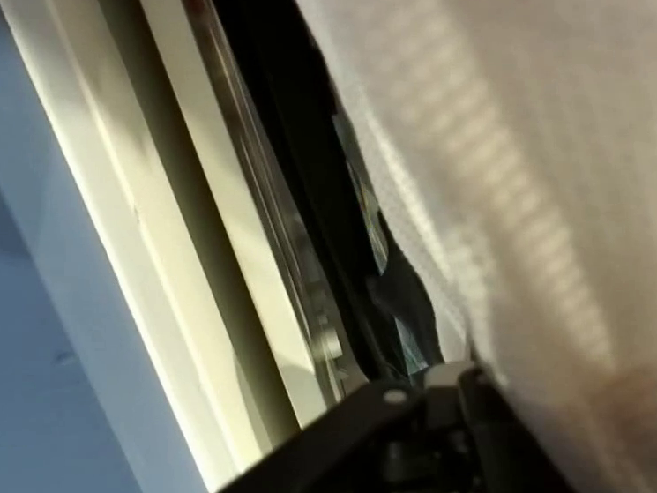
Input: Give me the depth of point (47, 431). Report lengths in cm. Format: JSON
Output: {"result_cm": 17.0}
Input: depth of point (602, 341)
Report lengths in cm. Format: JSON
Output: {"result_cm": 8.9}
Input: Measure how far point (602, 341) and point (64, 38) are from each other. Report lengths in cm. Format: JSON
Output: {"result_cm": 18.3}
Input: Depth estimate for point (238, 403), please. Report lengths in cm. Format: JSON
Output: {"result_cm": 30.0}
